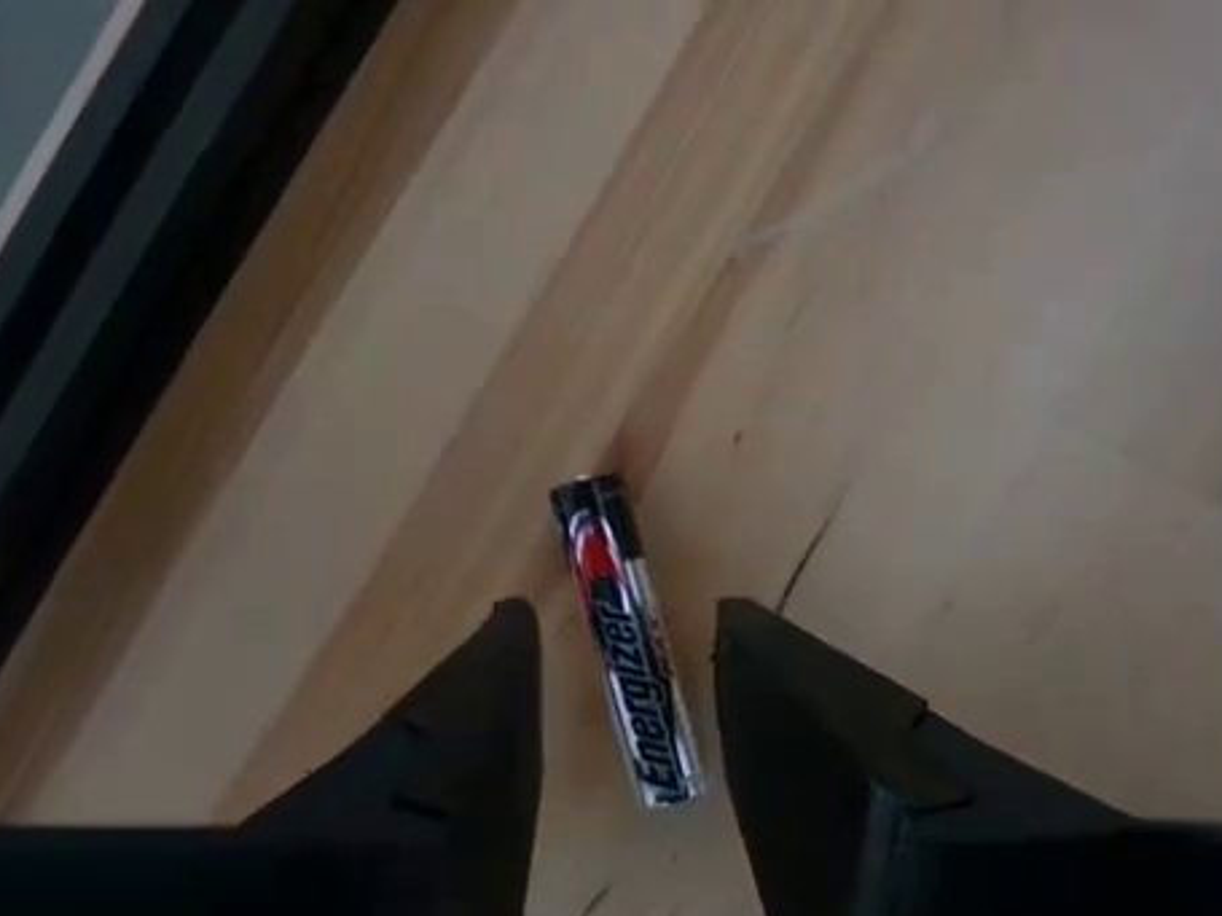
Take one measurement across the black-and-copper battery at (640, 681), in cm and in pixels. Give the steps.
Actual span ≈ 4.3 cm
Opposite edges: (584, 480), (675, 803)
Span in pixels = √((675 - 584)² + (803 - 480)²) = 336 px
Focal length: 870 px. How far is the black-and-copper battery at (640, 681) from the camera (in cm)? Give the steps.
Depth = focal length × actual span / span in pixels = 870 × 4.3 / 336 = 11.1 cm
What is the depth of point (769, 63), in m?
0.118
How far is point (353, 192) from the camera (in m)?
0.127
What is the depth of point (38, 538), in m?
0.125
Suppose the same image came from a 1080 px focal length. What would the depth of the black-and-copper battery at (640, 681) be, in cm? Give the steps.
Depth = focal length × actual span / span in pixels = 1080 × 4.3 / 336 = 13.8 cm
